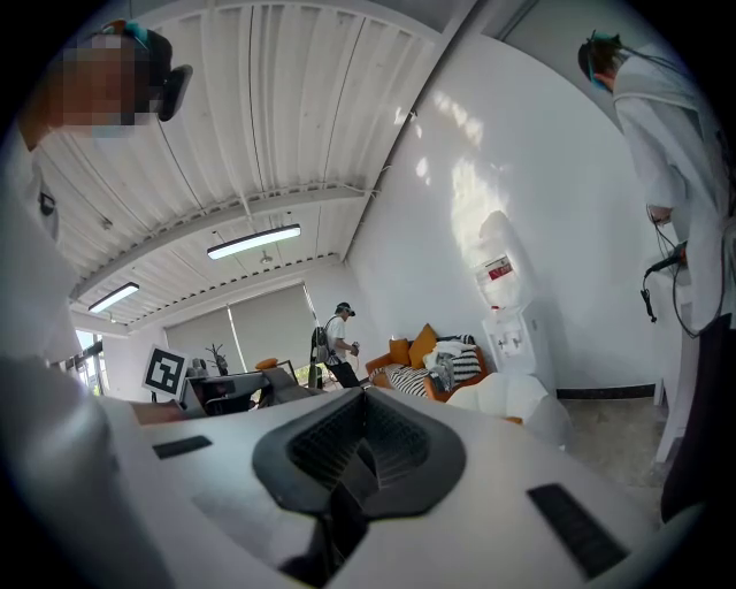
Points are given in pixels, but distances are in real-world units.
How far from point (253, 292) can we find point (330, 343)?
90.39 inches

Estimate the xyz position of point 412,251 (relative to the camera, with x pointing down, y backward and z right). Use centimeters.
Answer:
(-59.4, -190.9, 50.0)

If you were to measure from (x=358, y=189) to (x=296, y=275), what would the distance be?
215.0cm

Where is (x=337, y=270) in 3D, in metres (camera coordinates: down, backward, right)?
(-0.704, -3.709, -0.671)

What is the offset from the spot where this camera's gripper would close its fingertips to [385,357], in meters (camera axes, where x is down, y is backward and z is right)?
(0.805, -2.597, 0.284)

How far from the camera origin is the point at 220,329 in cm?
286.5

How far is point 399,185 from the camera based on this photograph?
1.71 m

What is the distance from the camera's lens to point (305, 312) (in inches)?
135.68

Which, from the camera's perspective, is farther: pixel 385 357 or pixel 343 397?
pixel 385 357

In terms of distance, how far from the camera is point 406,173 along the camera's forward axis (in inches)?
60.90

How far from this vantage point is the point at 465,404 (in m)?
0.95

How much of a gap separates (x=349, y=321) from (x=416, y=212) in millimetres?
2455

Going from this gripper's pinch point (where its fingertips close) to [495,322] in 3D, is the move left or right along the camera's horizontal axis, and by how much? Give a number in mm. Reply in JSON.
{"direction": "right", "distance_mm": 797}

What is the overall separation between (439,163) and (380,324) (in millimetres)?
2664

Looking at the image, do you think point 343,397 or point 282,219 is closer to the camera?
point 343,397

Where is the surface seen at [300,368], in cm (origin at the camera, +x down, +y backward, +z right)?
(127.5, -316.9, -132.2)

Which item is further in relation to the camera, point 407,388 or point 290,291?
point 290,291

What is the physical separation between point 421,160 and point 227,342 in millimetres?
4197

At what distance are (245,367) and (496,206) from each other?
4.23 meters

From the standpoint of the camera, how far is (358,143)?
1.45 meters

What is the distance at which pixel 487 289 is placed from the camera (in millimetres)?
989

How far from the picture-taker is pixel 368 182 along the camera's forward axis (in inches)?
75.80

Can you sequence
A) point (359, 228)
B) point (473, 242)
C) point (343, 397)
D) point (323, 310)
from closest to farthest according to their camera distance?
point (343, 397) → point (473, 242) → point (359, 228) → point (323, 310)

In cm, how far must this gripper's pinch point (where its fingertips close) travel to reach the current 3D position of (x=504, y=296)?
117.2

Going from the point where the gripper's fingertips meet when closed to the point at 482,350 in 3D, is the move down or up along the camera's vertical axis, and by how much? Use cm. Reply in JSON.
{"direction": "down", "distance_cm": 38.2}

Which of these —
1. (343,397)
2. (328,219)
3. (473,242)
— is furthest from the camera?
(328,219)

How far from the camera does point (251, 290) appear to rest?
3.13 m
